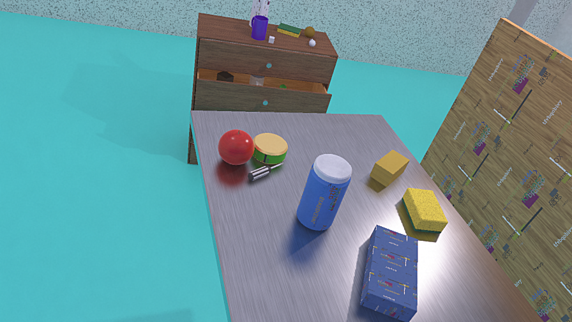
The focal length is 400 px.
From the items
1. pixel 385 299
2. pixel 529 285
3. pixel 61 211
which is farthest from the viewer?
pixel 61 211

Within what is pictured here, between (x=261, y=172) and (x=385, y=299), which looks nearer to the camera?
(x=385, y=299)

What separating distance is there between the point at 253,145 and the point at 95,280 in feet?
3.75

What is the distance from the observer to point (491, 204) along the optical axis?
1190 millimetres

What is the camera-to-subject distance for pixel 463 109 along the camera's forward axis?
1284 mm

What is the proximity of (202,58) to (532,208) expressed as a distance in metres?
1.46

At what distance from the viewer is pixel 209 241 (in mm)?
1906

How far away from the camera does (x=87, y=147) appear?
2212 millimetres

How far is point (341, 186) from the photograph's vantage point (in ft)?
2.43

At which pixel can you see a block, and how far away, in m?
(389, 168), 0.963 m

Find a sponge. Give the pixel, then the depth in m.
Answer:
(424, 211), 0.875 m

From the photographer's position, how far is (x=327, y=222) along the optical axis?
0.80 metres

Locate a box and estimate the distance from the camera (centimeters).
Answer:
[391, 274], 71.9 centimeters

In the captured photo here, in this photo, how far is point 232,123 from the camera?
1040 mm

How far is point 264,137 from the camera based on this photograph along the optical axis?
3.159 ft

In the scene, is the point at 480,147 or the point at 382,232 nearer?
the point at 382,232

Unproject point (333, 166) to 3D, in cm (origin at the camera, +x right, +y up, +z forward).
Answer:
(8.9, -1.0, 74.9)

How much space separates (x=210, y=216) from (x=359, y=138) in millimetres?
510

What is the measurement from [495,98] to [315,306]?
33.79 inches

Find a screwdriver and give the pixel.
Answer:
(261, 172)

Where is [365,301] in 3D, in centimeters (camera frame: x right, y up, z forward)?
(13.7, -24.2, 69.2)
